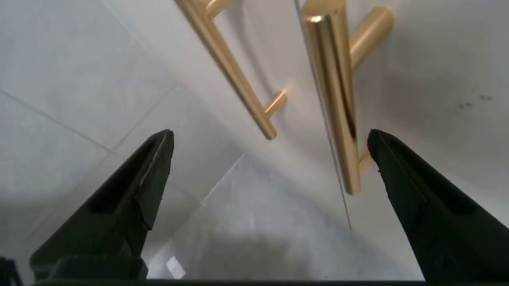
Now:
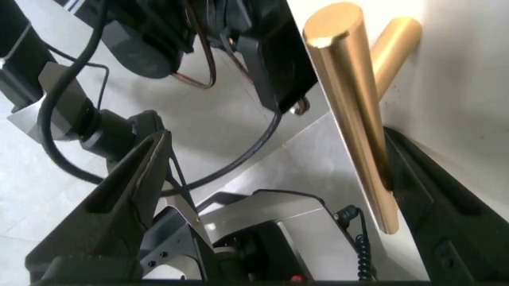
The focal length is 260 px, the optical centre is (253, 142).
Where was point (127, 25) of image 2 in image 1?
out of view
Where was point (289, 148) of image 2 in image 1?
[207, 205]
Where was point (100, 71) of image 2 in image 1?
out of view
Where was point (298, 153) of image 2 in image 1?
[217, 210]
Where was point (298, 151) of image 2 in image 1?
[217, 207]
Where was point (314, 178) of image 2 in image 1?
[236, 235]
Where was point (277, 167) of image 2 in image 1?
[200, 226]
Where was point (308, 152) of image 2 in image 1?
[226, 209]
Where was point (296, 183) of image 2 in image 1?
[220, 242]
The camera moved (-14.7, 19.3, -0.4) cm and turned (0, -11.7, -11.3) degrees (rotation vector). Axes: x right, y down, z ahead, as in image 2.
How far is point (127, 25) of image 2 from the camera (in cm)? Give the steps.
Same point in image 1: out of view, so can't triangulate
Depth by eye ≈ 22.1 cm
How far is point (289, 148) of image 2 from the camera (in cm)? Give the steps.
Same point in image 1: (207, 205)
Lens distortion: small
Without the rotation = (207, 205) rotated by (0, 11.7, 11.3) degrees = (249, 199)
Shift in y = 199 - 148 = 51 px
Pixels from centre = 199 - 142 = 57 px
Depth = (focal length * move down - pixels from centre * move ahead) / shift = (260 * 19.3 - 57 * (-0.4)) / 51 = (5018 - (-22.8)) / 51 = 5040.8 / 51 = 98.8 cm
